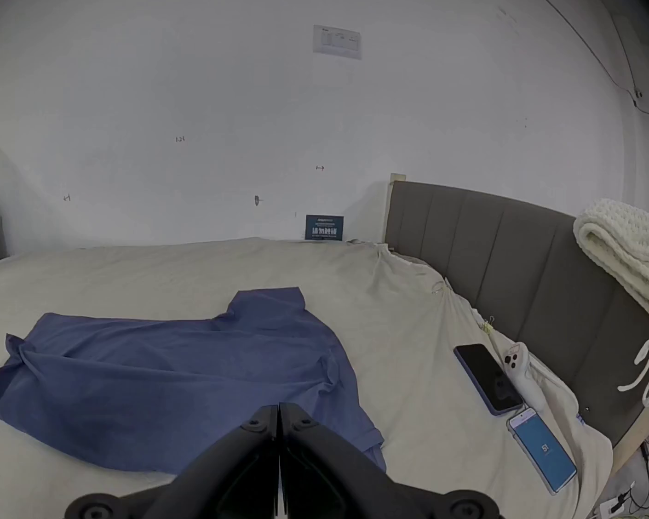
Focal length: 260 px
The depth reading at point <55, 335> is 0.307 m.
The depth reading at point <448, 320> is 0.536 m.
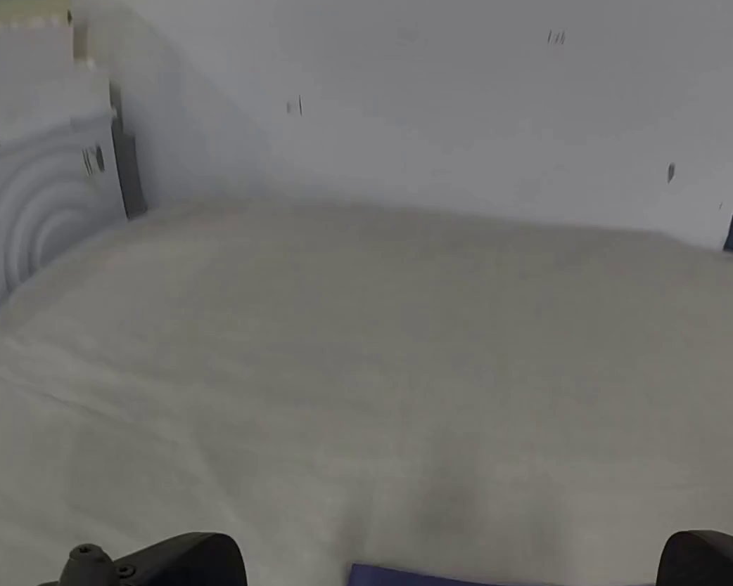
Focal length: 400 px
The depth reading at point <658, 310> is 0.481 m.
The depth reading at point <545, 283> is 0.563 m.
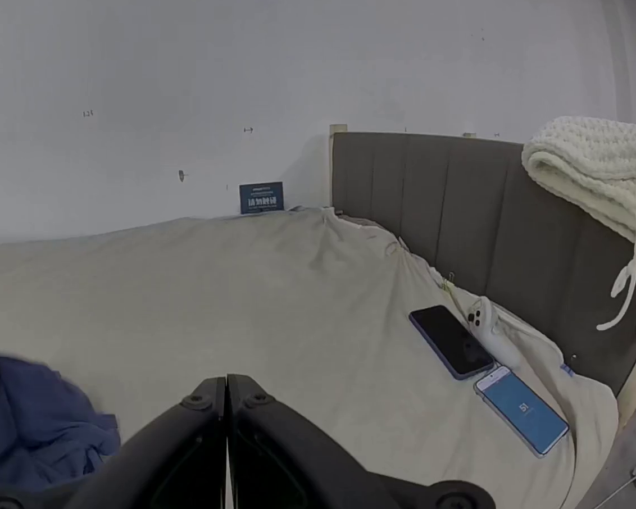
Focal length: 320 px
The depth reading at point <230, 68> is 1.027 m.
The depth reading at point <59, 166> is 0.882 m.
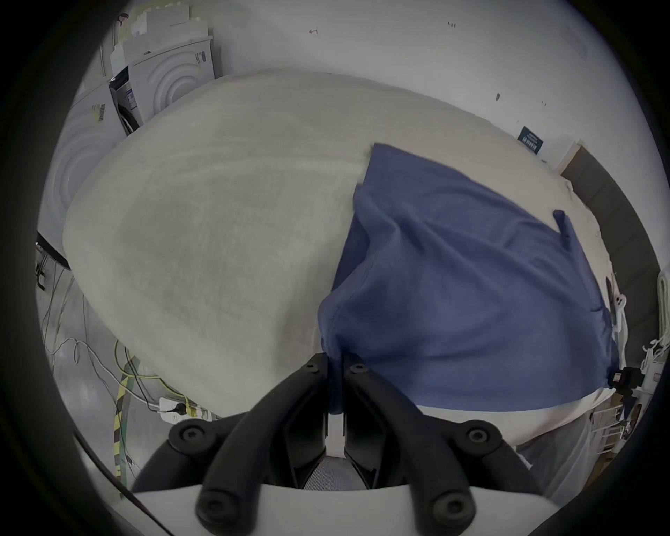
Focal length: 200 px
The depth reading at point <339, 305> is 0.134 m.
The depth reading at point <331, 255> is 0.160 m.
